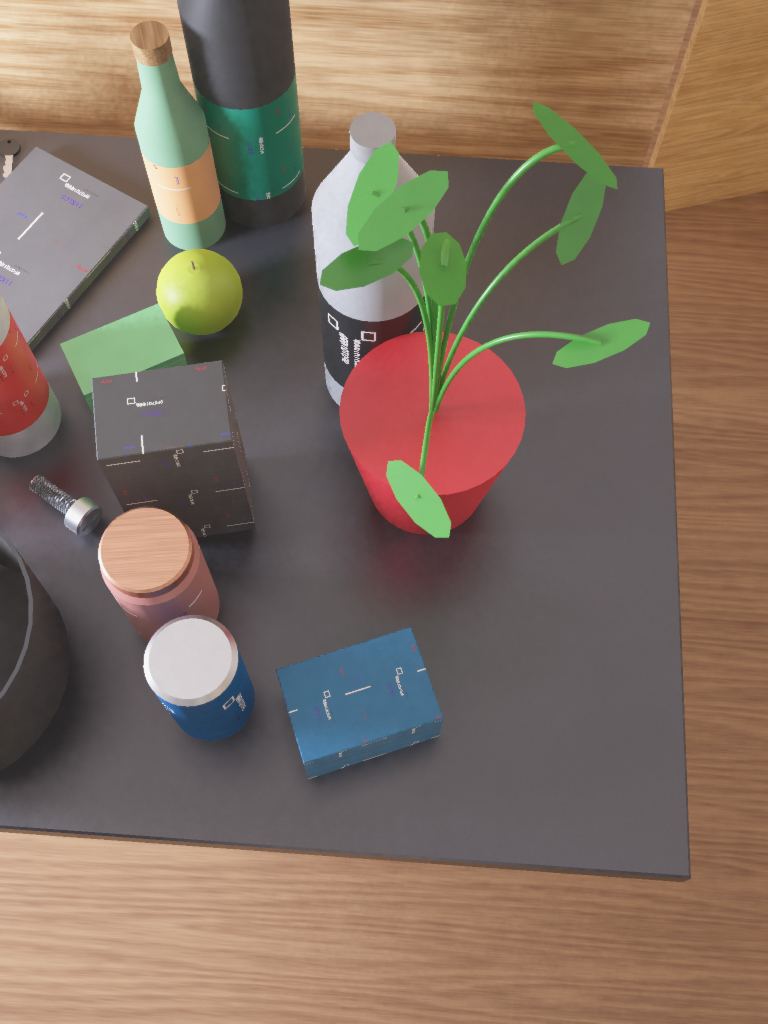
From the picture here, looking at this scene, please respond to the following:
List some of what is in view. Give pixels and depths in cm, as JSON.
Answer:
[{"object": "box", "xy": [360, 702], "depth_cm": 82.1}, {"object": "jar", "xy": [156, 569], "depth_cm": 78.4}]

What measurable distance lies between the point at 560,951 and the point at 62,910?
0.657 meters

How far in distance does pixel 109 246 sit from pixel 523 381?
1.339 feet

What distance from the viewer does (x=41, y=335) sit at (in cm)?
101.4

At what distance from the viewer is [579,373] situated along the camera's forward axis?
1.007 meters

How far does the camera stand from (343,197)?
754 mm

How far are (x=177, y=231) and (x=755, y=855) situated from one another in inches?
43.53

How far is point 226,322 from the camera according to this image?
3.253 ft

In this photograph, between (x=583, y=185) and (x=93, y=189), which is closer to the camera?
(x=583, y=185)

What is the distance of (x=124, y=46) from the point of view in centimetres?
115.8

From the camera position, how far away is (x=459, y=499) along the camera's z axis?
842mm

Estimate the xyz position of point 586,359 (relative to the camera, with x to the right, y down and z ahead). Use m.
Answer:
(0.126, -0.095, 0.694)

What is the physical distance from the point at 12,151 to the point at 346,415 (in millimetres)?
512

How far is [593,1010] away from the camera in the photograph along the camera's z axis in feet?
4.665

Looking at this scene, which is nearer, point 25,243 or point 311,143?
point 25,243

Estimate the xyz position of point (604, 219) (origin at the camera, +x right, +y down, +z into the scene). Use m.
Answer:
(0.213, -0.283, 1.076)

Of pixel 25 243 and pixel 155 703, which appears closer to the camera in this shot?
pixel 155 703

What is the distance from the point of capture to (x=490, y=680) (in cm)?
89.3
